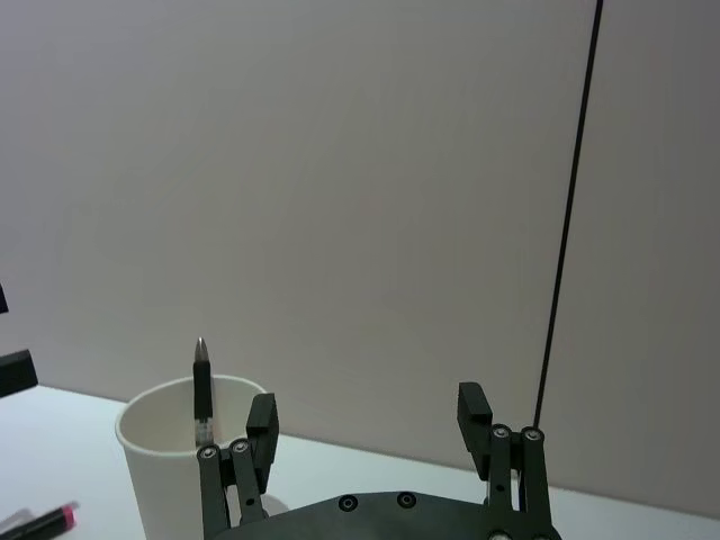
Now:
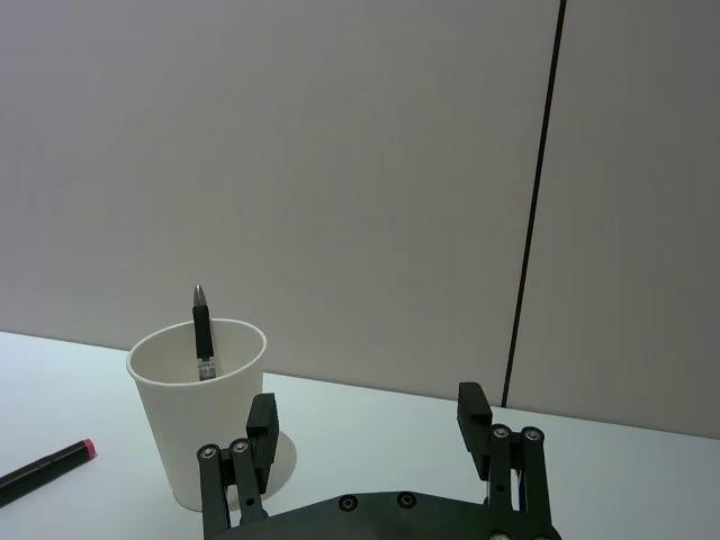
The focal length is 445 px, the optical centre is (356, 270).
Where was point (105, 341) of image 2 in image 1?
[98, 391]
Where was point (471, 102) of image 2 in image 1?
[491, 157]
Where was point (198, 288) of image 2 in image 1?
[200, 341]
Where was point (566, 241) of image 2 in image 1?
[591, 301]
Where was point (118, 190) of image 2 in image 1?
[124, 235]
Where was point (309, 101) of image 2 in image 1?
[324, 152]
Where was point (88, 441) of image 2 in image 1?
[67, 509]
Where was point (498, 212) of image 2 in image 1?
[519, 269]
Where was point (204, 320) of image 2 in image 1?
[204, 376]
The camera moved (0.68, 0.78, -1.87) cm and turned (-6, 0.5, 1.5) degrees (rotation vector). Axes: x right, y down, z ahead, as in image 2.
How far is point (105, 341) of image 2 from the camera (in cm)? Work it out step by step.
Same point in image 1: (98, 391)
Lens distortion: small
Corrected for the turn = (98, 391) rotated by (6, -0.5, -1.5) degrees = (101, 349)
Disparity in y = 349 - 341 = 8 px, too small to triangulate
Estimated depth ≈ 52.6 cm
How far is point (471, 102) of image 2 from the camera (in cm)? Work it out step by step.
Same point in image 1: (491, 157)
Lens distortion: small
Corrected for the turn = (491, 157) rotated by (6, -0.5, -1.5) degrees = (487, 103)
Disparity in x = 487 - 471 = 16 px
Pixels from centre = 487 - 356 = 131 px
Depth = (focal length · move right - pixels from centre · move ahead) / disparity = (445 · 0.68 - 131 · (-1.87)) / 16 = (302.6 - (-244.97)) / 16 = 547.57 / 16 = 34.2 cm
